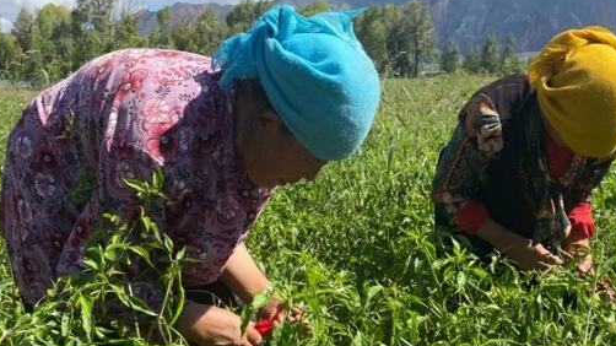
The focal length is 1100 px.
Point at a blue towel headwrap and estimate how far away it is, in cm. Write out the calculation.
Pixel: (308, 76)
Endpoints: (252, 27), (368, 130)
Apparent span = sqrt((368 - 252)^2 + (130 - 27)^2) = 155 px
True span ≈ 25.1 cm
Depth = focal length * true span / apparent span = 1100 * 25.1 / 155 = 178.1 cm
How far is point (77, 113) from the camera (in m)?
1.931
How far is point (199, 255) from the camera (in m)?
1.990
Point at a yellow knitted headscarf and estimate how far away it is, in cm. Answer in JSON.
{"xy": [590, 88], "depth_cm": 218.9}
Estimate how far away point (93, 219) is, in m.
1.898
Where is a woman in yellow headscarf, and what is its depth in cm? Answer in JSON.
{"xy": [540, 150], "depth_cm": 242.6}
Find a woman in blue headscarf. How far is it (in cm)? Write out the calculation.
Pixel: (196, 157)
Endpoints: (12, 260), (366, 58)
Apparent span = sqrt((366 - 12)^2 + (260 - 58)^2) = 408 px
True span ≈ 69.4 cm
Depth = focal length * true span / apparent span = 1100 * 69.4 / 408 = 187.1 cm
